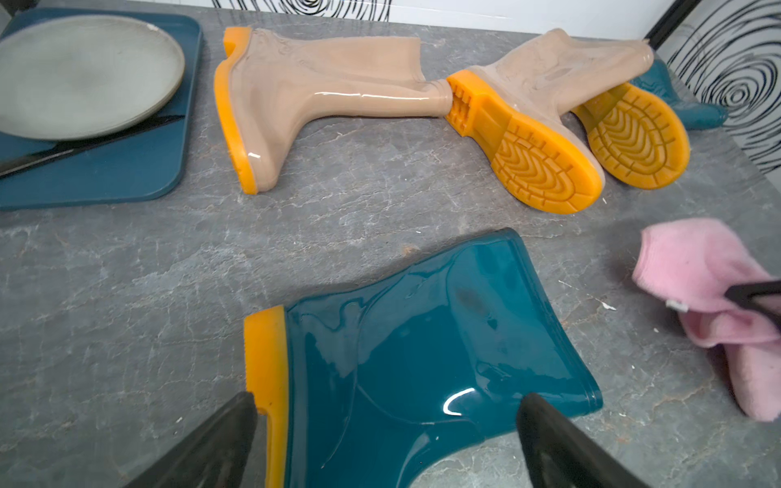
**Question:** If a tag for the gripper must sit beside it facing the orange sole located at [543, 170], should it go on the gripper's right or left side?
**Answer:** Right.

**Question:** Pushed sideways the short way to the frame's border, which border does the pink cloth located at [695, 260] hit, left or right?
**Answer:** Right.

